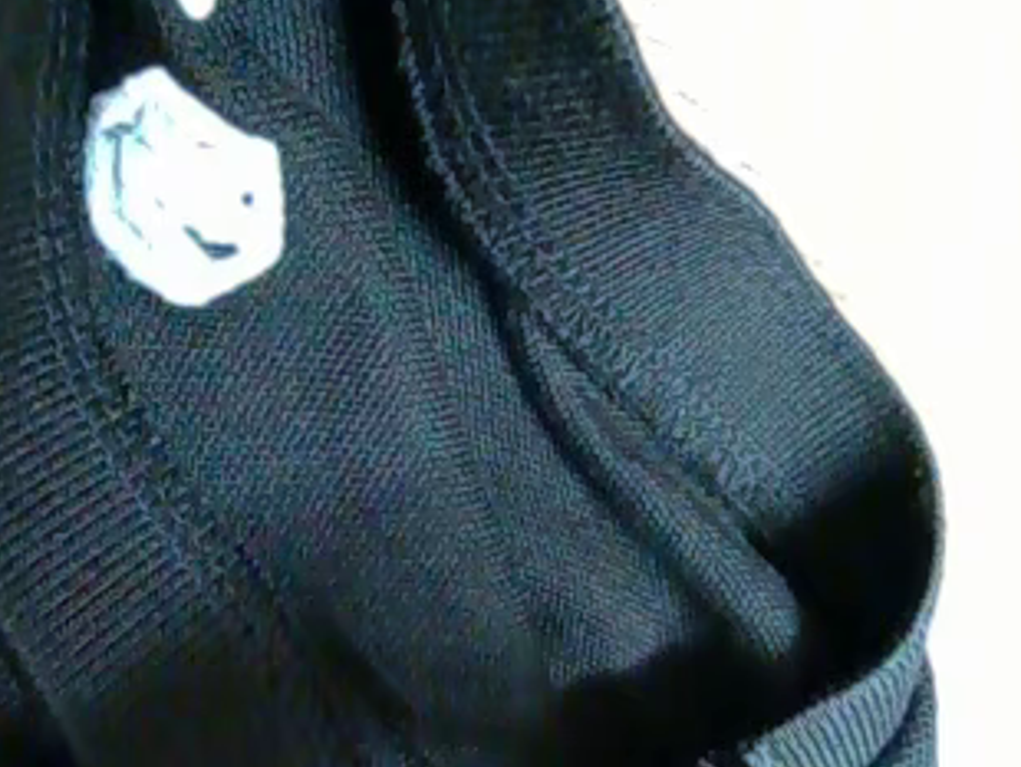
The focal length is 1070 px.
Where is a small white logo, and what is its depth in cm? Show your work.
Location: (182, 179)
Edges: (90, 135), (275, 260)
Size in pixels = √((275 - 90)² + (260 - 135)²) = 223 px
Physical size ≈ 1.7 cm
Depth = focal length · physical size / size in pixels = 1070 · 1.7 / 223 = 8.2 cm
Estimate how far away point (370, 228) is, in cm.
9.1
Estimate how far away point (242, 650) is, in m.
0.088
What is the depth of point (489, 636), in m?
0.098
